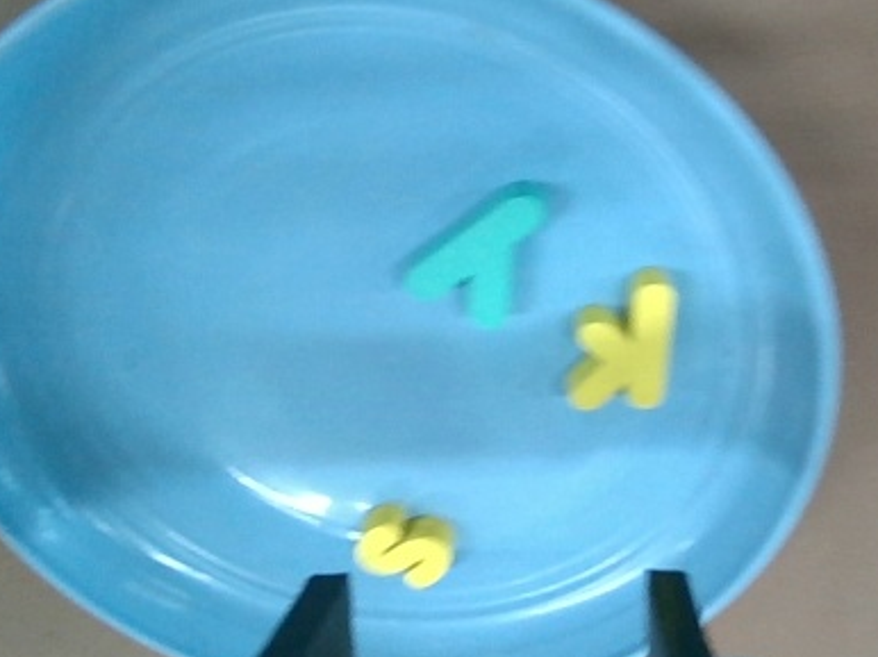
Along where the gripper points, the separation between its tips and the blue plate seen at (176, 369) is 4.7 cm.
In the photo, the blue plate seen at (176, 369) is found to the left of the gripper.
